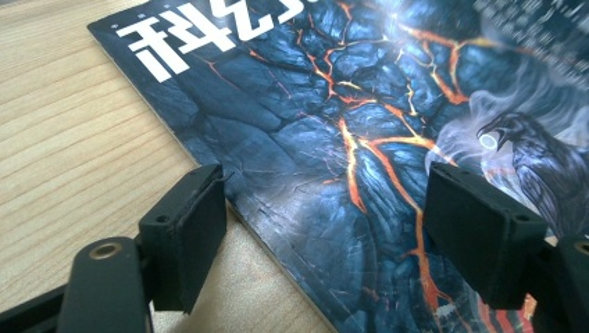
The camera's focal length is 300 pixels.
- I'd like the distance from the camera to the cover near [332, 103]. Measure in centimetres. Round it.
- Estimated at 13 cm.
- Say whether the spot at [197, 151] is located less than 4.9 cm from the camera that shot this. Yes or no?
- no
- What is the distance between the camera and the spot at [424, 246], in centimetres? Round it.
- 9 cm from the camera.
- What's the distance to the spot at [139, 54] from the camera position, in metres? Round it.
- 0.13 m or so.
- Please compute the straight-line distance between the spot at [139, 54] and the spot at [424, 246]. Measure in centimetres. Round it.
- Straight line: 14 cm.
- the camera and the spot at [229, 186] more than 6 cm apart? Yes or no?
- yes
